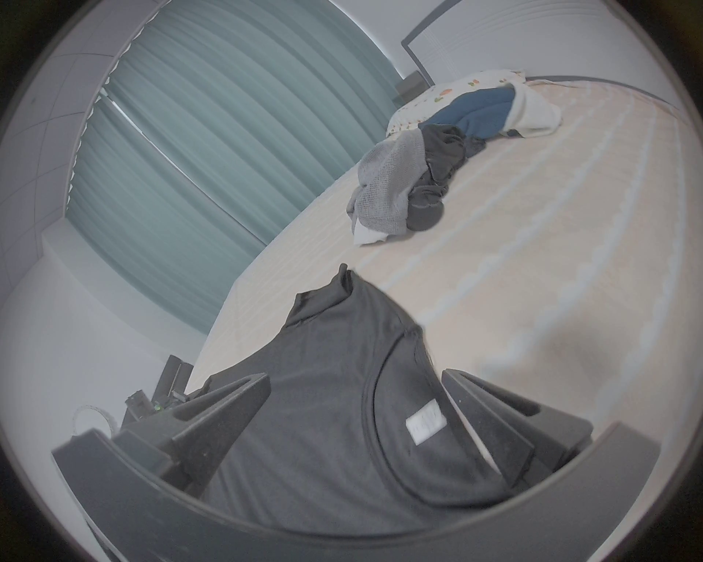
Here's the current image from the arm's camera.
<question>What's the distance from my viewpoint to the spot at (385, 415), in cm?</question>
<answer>Its depth is about 14.4 cm.</answer>
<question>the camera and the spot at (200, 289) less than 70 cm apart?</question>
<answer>no</answer>
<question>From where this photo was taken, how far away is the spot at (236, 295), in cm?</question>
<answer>96.9 cm or so.</answer>
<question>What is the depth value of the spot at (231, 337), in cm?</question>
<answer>56.8 cm.</answer>
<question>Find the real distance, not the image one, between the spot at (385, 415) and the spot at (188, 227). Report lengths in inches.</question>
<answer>approx 75.2 in</answer>
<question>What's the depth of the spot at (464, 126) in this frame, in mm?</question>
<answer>Around 275 mm.</answer>
